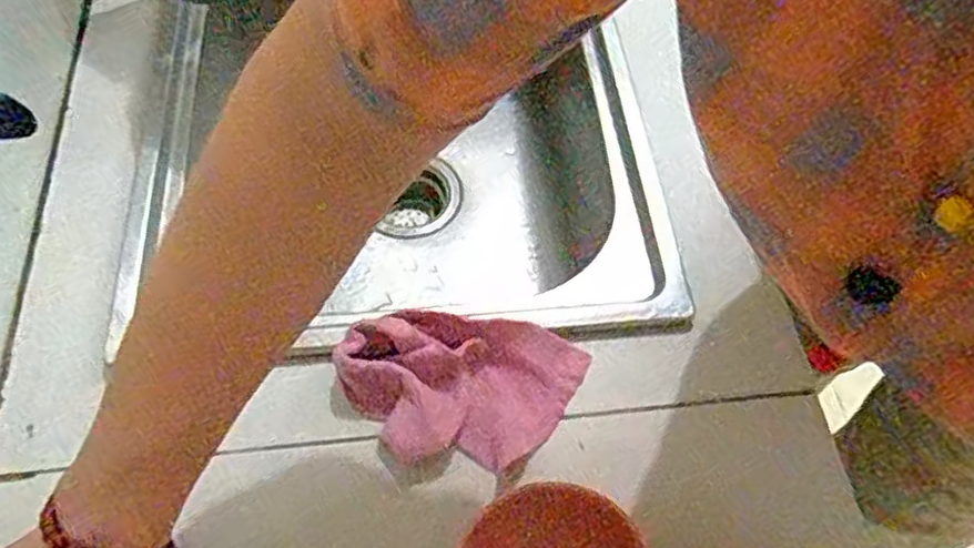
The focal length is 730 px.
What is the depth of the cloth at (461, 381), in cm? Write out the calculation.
Endpoints: (332, 355), (581, 385)
Physical size ≈ 15.5 cm
Apparent size = √((581 − 332)² + (385 − 355)²) = 251 px
Depth = focal length × physical size / apparent size = 730 × 15.5 / 251 = 45.1 cm
